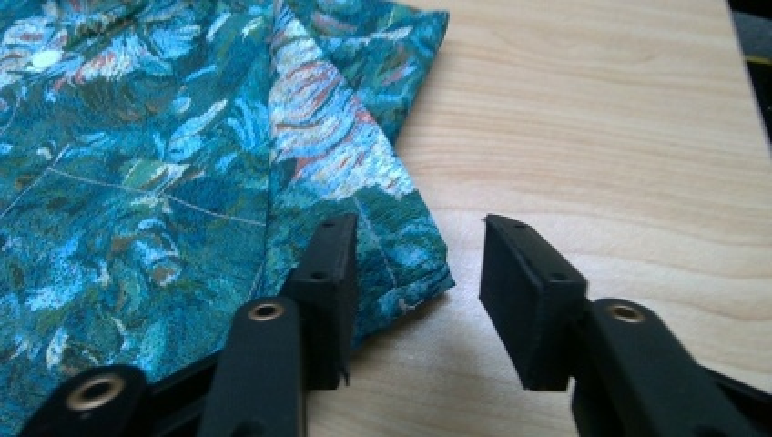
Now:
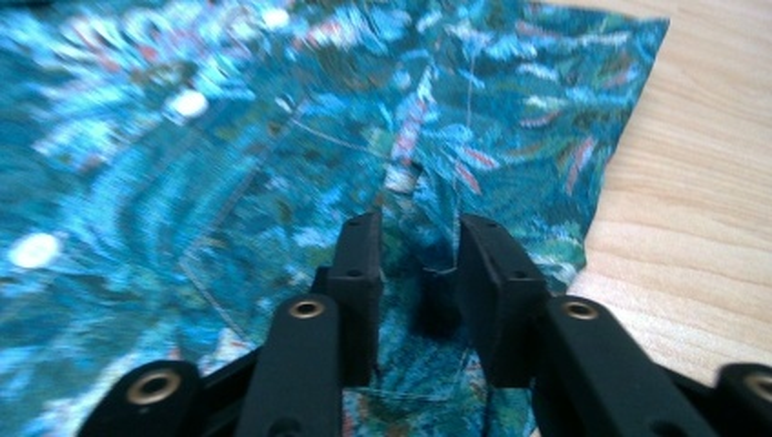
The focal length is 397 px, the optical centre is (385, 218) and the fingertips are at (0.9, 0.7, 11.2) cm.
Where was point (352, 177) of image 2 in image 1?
[89, 222]
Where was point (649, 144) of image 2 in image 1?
[447, 119]
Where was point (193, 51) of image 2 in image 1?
out of view
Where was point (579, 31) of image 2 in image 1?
[371, 23]
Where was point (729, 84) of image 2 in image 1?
[540, 38]
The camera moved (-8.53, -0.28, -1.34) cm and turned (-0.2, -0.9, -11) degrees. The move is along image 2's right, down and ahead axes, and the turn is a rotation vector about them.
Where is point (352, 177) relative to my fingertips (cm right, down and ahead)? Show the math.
In image 1: (89, 222)
Lens distortion: small
Corrected for the turn = (89, 222) rotated by (0.2, 0.9, 11) degrees = (103, 165)
Shift in x = 103 − 352 = -249 px
Pixels from centre = 103 − 385 = -282 px
Depth = (focal length × move right − pixels from centre × move ahead) ÷ shift = (397 × (-8.53) − (-282) × (-1.34)) ÷ (-249) = (-3386.41 − 377.88) ÷ (-249) = -3764.29 ÷ (-249) = 15.1 cm
Right of the camera = (x − centre x) × depth ÷ focal length = (352 − 385) × 15.1 ÷ 397 = -1.3 cm
Down from the camera = (y − centre y) × depth ÷ focal length = (177 − 218) × 15.1 ÷ 397 = -1.6 cm
From the fingertips = (right, down, depth) − fingertips = (-1.3, -1.6, 15.1) − (0.9, 0.7, 11.2) = (-2.2, -2.3, 3.9) cm
Would the fingertips close on that exact spot? no
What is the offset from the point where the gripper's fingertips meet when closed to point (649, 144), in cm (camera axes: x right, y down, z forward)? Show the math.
In image 1: (447, 119)
Lens distortion: small
Corrected for the turn = (447, 119) rotated by (0.2, 0.9, 11) degrees = (471, 132)
Shift in x = 471 − 649 = -178 px
Pixels from centre = 471 − 385 = 86 px
Depth = (focal length × move right − pixels from centre × move ahead) ÷ shift = (397 × (-8.53) − 86 × (-1.34)) ÷ (-178) = (-3386.41 − (-115.24)) ÷ (-178) = -3271.17 ÷ (-178) = 18.4 cm
Right of the camera ≈ 12.4 cm
Down from the camera ≈ -3.4 cm
From the fingertips = (right, down, depth) − fingertips = (12.4, -3.4, 18.4) − (0.9, 0.7, 11.2) = (11.5, -4.1, 7.2) cm
Would the fingertips close on that exact spot? no
